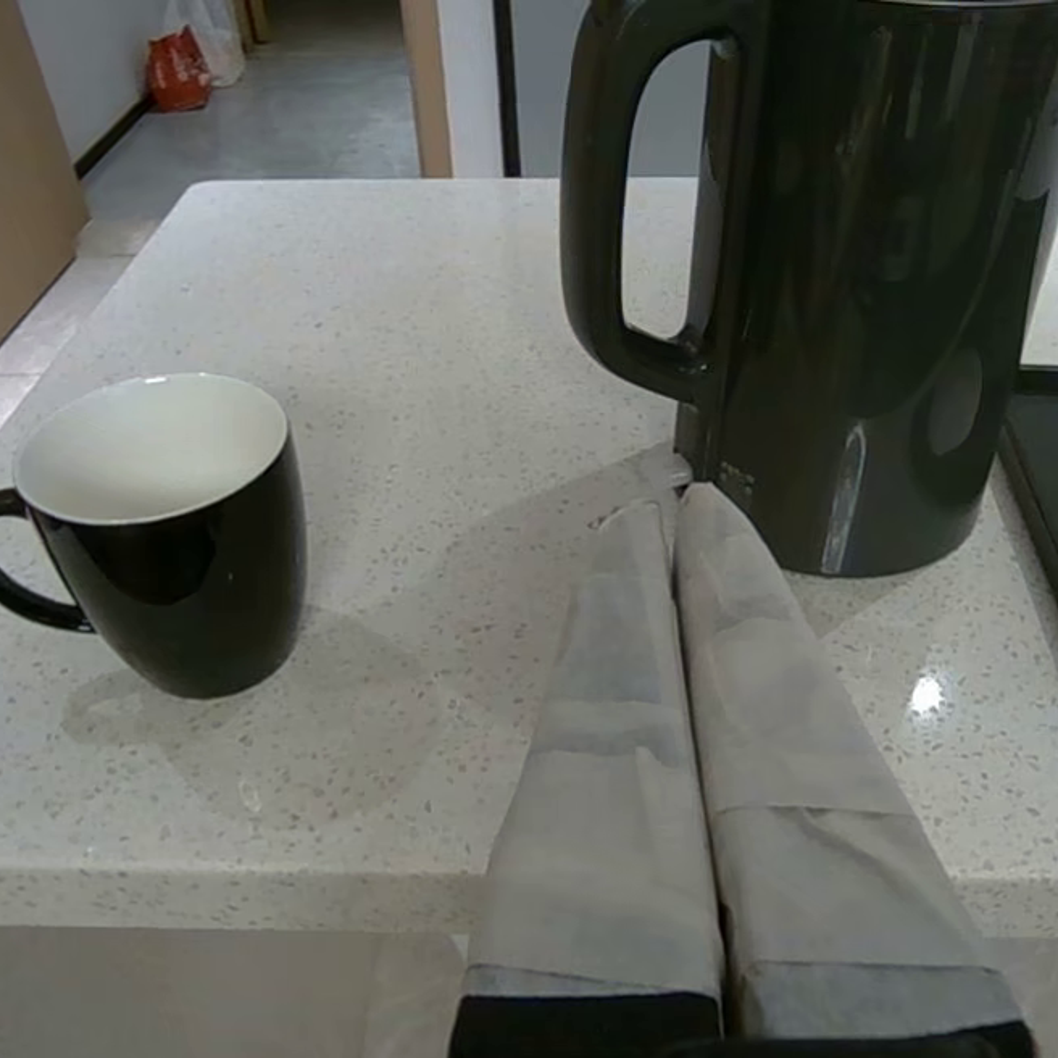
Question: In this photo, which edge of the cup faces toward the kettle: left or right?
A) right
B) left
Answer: A

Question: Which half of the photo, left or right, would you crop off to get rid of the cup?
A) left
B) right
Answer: A

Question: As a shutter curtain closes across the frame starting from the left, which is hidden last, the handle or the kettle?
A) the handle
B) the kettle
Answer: B

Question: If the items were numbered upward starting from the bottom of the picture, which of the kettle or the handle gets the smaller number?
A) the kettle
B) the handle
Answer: B

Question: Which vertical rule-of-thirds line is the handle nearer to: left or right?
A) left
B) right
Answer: A

